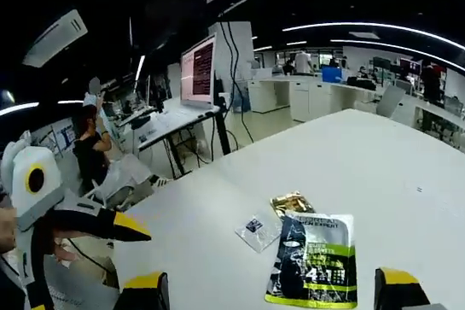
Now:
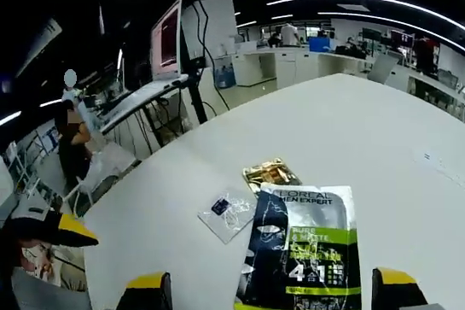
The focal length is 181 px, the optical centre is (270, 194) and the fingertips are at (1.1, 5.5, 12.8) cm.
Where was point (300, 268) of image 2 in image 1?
[313, 271]
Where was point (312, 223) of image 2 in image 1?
[323, 240]
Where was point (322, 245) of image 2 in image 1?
[329, 256]
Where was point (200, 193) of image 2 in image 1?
[235, 214]
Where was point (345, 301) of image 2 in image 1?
[346, 295]
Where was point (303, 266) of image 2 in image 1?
[316, 270]
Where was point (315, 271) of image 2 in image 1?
[324, 273]
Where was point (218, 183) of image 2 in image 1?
[250, 207]
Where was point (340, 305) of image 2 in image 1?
[342, 298]
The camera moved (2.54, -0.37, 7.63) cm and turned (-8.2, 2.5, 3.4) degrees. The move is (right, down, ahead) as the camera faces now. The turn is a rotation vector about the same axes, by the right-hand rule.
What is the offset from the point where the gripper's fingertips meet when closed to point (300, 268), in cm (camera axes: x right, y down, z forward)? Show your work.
Same point in image 1: (313, 271)
Lens distortion: too large to triangulate
Depth by eye ~ 16.2 cm
Right of the camera ~ 2.8 cm
Down from the camera ~ 7.1 cm
Offset = (right, down, depth) - fingertips = (2.8, 7.1, 16.2) - (1.1, 5.5, 12.8) = (1.7, 1.6, 3.4) cm
Between the fingers? no
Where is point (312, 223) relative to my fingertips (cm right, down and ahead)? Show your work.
Same point in image 1: (323, 240)
Lens distortion: too large to triangulate
Depth by eye ~ 19.4 cm
Right of the camera = (x - centre x) * depth / focal length = (312 - 270) * 19.4 / 181 = 4.5 cm
Down from the camera = (y - centre y) * depth / focal length = (223 - 194) * 19.4 / 181 = 3.1 cm
Offset = (right, down, depth) - fingertips = (4.5, 3.1, 19.4) - (1.1, 5.5, 12.8) = (3.4, -2.4, 6.6) cm
Between the fingers? no
